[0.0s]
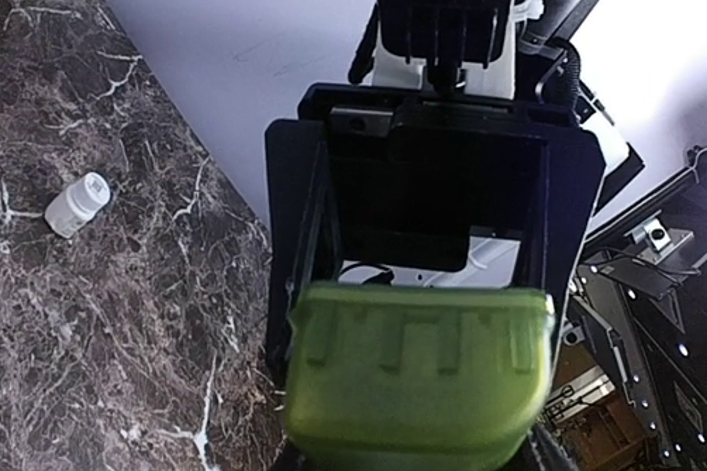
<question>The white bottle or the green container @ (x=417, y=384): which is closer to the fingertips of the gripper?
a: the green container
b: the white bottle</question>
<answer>a</answer>
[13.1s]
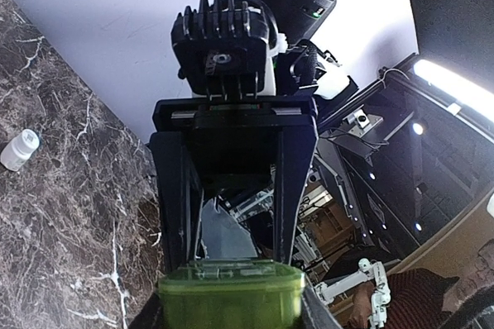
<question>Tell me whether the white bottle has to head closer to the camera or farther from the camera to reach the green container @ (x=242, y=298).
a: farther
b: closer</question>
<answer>b</answer>
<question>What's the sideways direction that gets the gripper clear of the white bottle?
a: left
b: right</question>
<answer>b</answer>
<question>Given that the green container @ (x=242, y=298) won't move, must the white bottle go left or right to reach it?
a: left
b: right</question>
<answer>b</answer>
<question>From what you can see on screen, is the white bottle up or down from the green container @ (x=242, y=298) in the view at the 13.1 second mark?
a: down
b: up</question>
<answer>b</answer>
